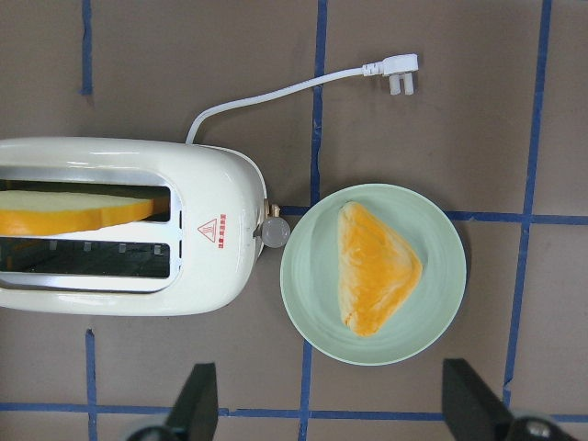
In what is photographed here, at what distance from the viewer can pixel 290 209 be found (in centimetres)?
46.1

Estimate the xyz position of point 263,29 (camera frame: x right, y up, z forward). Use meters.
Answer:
(-0.037, 0.193, 0.437)

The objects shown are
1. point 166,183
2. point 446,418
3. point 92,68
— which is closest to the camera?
point 446,418

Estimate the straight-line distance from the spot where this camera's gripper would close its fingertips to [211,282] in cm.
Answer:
16.8

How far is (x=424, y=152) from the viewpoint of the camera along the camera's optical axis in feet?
1.501

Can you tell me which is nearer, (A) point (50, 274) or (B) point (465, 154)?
(A) point (50, 274)

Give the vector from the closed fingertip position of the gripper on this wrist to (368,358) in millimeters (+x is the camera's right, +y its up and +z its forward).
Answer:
(66, -95, 307)

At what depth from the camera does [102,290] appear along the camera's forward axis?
1.027ft

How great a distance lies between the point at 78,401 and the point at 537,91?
2.020ft

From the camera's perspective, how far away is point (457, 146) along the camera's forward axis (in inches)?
18.02

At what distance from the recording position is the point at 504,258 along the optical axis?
475 mm

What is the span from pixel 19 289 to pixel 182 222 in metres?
0.129

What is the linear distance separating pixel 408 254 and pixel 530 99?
0.700 feet

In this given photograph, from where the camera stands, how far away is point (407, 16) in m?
0.439

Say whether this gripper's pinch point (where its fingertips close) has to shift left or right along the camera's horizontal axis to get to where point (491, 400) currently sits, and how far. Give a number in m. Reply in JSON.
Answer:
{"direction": "right", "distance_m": 0.043}

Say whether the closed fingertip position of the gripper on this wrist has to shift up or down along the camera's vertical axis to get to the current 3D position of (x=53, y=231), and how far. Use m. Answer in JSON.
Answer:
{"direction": "up", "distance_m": 0.052}

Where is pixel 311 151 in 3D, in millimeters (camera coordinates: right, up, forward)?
(13, 71, 454)

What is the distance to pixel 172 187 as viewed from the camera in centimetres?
30.2

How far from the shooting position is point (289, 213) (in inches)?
18.20

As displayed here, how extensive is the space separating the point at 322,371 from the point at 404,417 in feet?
0.370

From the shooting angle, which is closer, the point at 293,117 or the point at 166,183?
the point at 166,183

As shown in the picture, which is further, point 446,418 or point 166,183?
point 166,183

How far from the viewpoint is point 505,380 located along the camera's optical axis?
1.621 feet

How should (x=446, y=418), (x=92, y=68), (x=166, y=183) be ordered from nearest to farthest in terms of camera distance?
(x=446, y=418)
(x=166, y=183)
(x=92, y=68)

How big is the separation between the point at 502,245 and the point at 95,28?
492 millimetres

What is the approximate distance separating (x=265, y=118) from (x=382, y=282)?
8.22 inches

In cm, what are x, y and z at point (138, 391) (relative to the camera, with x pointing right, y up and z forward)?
(-18.4, -19.9, 48.4)
